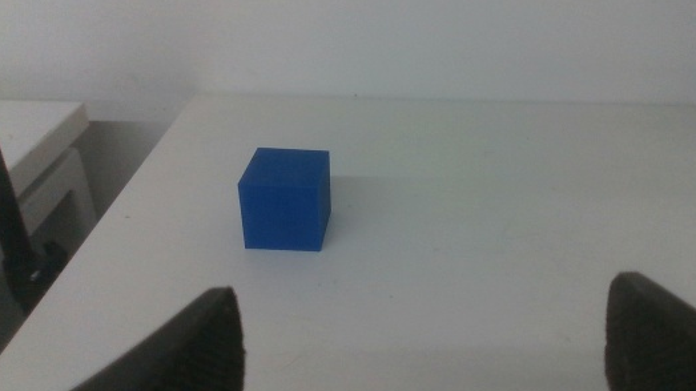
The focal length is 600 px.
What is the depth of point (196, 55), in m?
0.633
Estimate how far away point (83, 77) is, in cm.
64.7
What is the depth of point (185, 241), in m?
0.423
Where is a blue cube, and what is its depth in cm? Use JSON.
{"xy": [284, 201], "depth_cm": 38.8}
